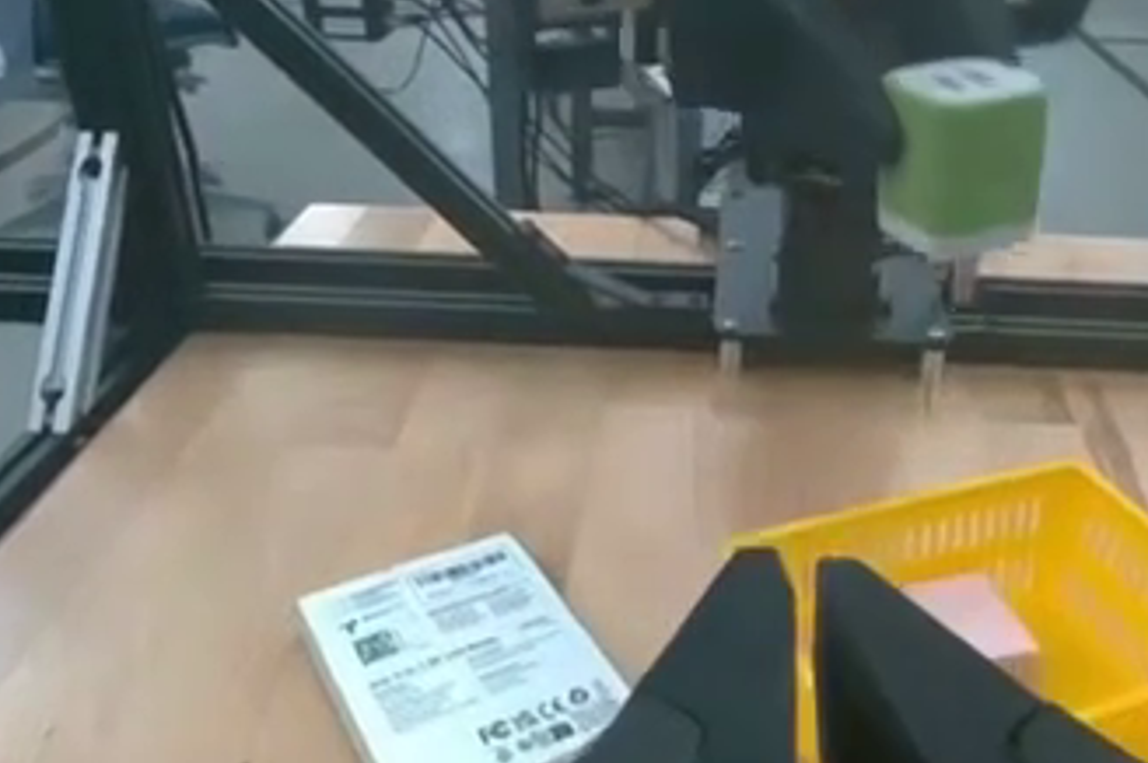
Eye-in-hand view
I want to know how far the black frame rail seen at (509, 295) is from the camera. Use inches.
Approximately 24.5 inches.

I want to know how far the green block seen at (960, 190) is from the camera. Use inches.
Approximately 10.4 inches.

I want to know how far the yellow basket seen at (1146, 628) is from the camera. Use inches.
Approximately 15.8 inches.

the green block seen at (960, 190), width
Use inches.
Approximately 1.3 inches.

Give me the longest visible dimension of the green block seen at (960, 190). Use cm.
Approximately 4.8 centimetres.

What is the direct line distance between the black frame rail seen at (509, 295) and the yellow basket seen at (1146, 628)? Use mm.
Approximately 375 millimetres.

